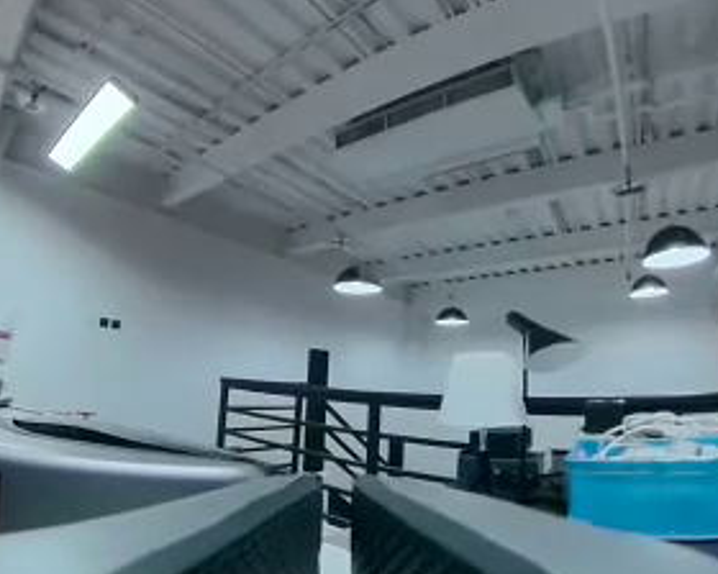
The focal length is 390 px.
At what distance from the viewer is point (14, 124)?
2343 mm

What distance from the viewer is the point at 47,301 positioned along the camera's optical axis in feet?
8.776

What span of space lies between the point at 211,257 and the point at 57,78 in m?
2.256

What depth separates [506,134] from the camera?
7.488 feet

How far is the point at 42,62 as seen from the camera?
6.267 ft

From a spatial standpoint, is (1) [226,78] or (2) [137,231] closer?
(1) [226,78]

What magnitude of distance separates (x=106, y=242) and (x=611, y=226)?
17.498 feet

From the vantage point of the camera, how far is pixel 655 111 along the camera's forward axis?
2239mm

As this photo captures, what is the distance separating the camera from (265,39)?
1.956 meters

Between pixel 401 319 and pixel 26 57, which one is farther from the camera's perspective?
pixel 401 319

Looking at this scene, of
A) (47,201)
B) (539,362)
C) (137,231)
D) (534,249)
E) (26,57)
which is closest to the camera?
(539,362)

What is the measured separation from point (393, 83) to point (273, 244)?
9.512 ft

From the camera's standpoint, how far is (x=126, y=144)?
2.925 metres

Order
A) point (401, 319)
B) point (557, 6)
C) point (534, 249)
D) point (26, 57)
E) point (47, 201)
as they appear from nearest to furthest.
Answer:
point (557, 6) < point (26, 57) < point (47, 201) < point (534, 249) < point (401, 319)

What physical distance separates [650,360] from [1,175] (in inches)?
273.90

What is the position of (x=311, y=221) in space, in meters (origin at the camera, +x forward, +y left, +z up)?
(4.559, 0.568, 0.786)

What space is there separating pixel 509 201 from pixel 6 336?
4.316 m

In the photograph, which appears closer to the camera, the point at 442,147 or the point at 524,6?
the point at 524,6

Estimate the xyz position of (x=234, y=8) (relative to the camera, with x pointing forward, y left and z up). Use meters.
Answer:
(1.733, 0.659, 1.491)

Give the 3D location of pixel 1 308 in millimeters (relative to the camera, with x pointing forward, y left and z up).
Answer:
(2374, 2813, -191)

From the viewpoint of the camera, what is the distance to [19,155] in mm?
2486

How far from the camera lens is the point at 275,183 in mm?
3655

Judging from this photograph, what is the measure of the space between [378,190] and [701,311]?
4124 mm
